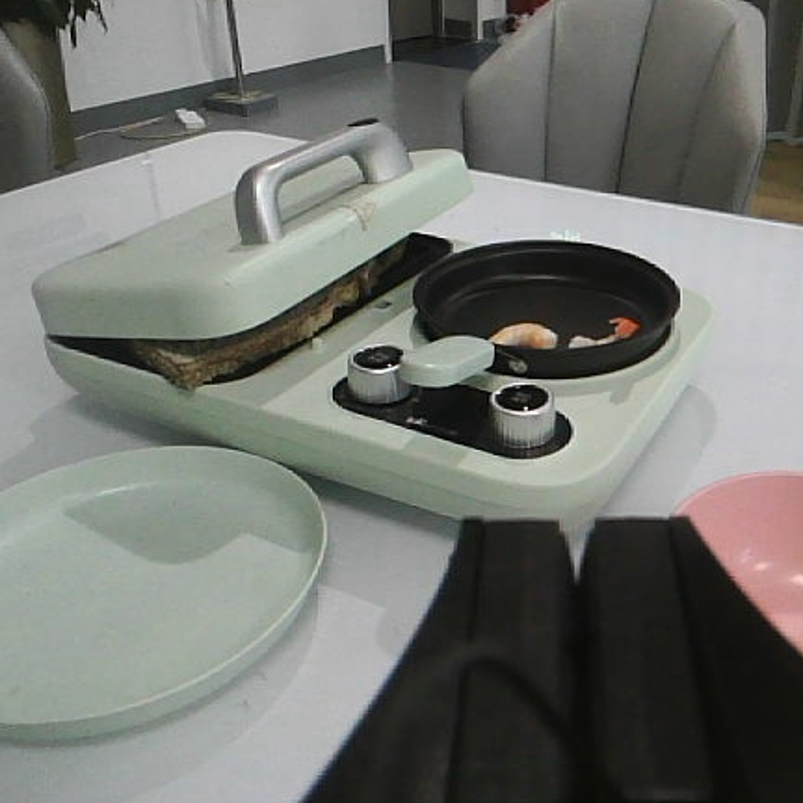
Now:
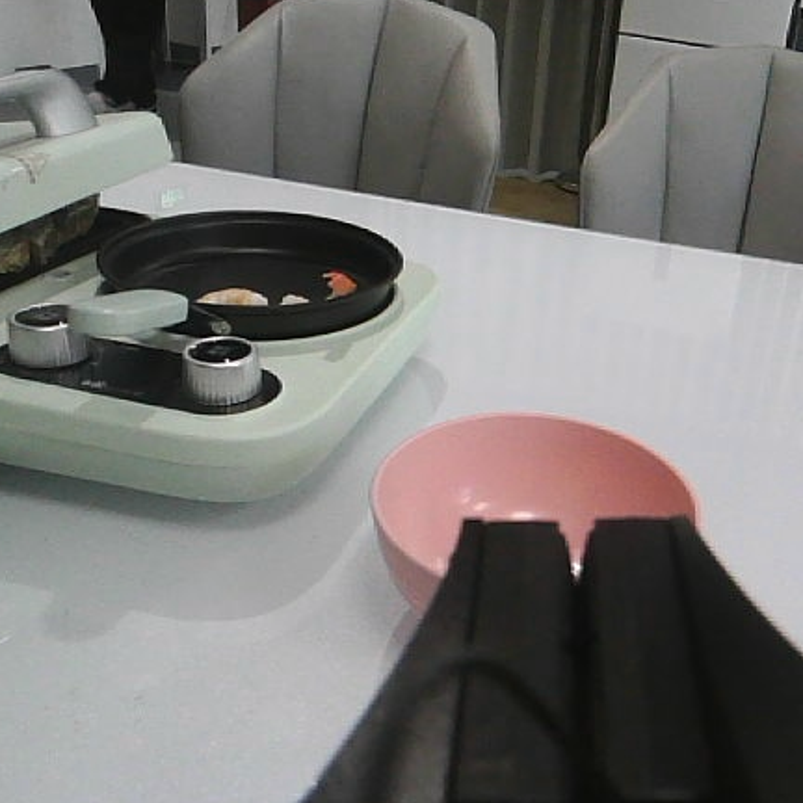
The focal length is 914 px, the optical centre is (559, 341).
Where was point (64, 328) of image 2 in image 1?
[392, 370]
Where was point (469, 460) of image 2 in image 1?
[748, 516]
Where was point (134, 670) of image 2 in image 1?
hidden
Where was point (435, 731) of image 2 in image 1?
on the gripper
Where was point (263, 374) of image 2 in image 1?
[557, 417]
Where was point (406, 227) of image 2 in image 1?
[673, 236]
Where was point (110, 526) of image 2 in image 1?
[427, 546]
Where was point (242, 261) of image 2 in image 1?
[532, 287]
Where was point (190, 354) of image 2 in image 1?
[496, 400]
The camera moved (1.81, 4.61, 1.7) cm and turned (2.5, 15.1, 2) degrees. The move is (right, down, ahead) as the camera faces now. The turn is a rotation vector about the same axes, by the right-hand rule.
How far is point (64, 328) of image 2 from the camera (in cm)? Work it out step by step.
Same point in image 1: (392, 370)
Lens distortion: small
Without the rotation = (392, 370) rotated by (-2.5, -15.1, -2) degrees = (125, 425)
Disparity in y = 425 - 328 = 97 px
Pixels from centre = 425 - 341 = 84 px
Depth = (focal length * move down - pixels from centre * move ahead) / disparity = (914 * 4.61 - 84 * 1.7) / 97 = (4213.54 - 142.8) / 97 = 4070.74 / 97 = 42.0 cm
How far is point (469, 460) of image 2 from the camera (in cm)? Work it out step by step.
Same point in image 1: (748, 516)
Lens distortion: small
Without the rotation = (748, 516) rotated by (-2.5, -15.1, -2) degrees = (512, 552)
Disparity in y = 552 - 460 = 92 px
Pixels from centre = 552 - 341 = 211 px
Depth = (focal length * move down - pixels from centre * move ahead) / disparity = (914 * 4.61 - 211 * 1.7) / 92 = (4213.54 - 358.7) / 92 = 3854.84 / 92 = 41.9 cm
